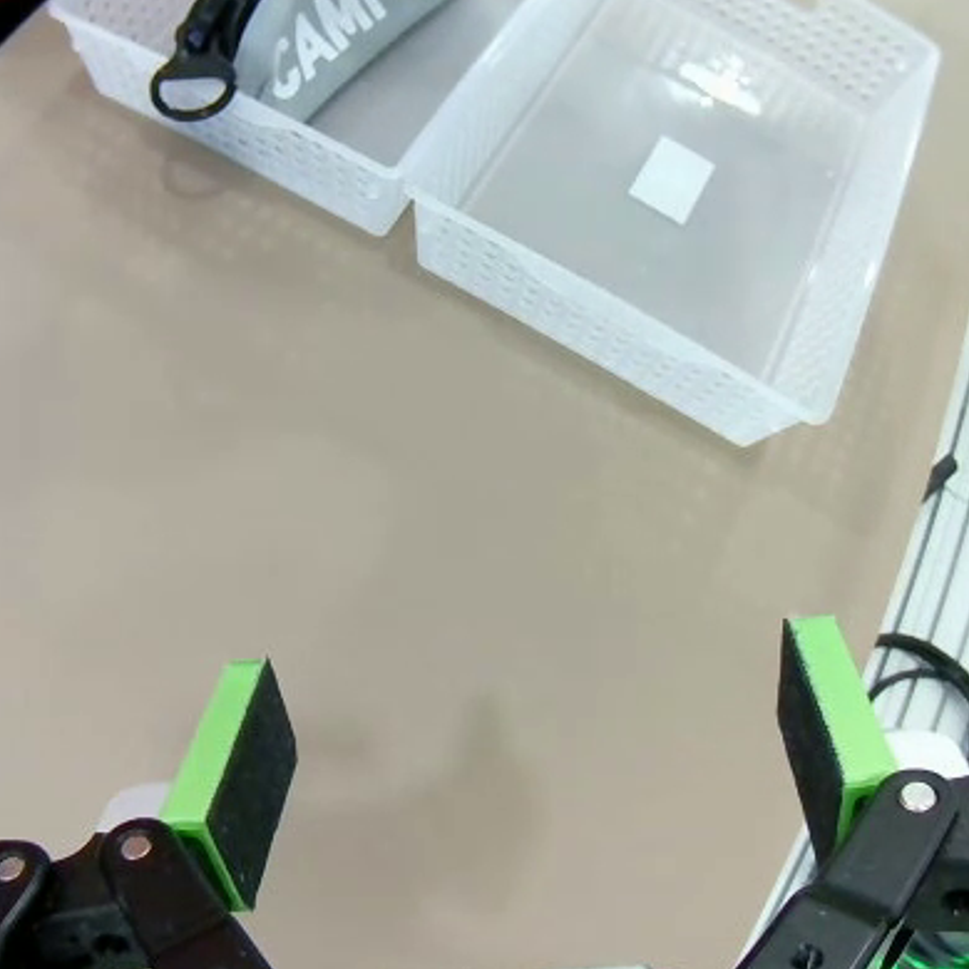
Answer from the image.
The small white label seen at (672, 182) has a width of four centimetres.
